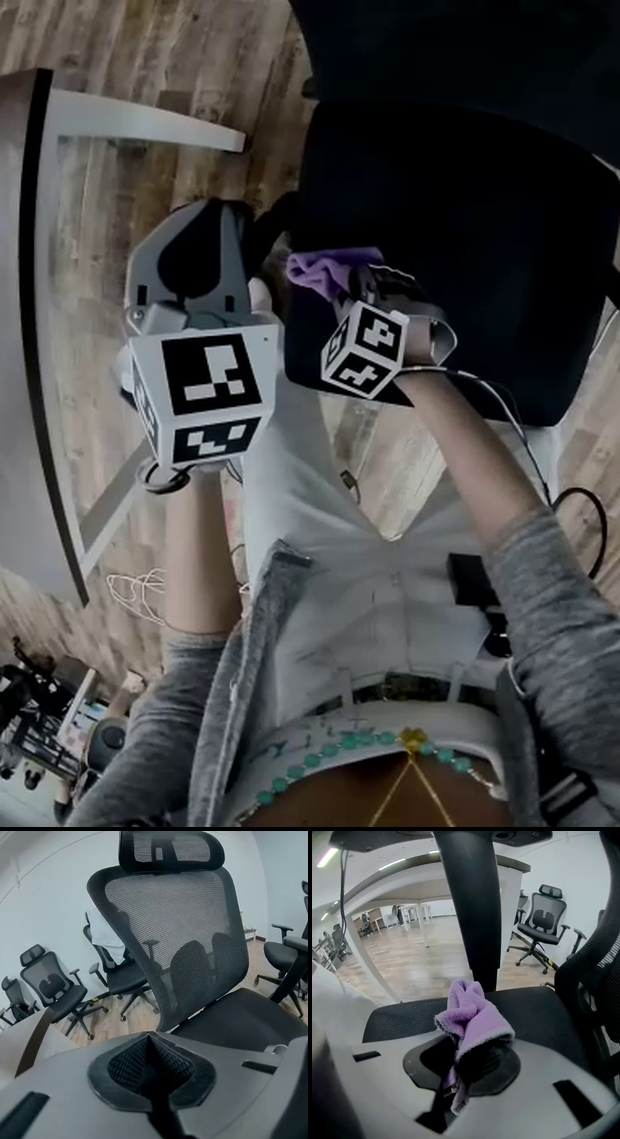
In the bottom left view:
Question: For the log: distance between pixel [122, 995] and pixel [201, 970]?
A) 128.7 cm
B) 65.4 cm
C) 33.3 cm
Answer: A) 128.7 cm

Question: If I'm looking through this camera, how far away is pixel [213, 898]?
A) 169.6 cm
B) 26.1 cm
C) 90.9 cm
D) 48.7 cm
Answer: B) 26.1 cm

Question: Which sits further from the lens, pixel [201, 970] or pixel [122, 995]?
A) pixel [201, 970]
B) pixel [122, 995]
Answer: B) pixel [122, 995]

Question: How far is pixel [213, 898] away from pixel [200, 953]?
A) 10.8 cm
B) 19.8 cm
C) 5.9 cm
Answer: B) 19.8 cm

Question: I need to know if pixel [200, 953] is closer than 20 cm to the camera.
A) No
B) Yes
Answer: A) No

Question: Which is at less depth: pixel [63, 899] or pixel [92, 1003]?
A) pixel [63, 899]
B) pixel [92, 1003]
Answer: A) pixel [63, 899]

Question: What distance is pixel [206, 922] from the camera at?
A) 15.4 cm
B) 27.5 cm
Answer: B) 27.5 cm

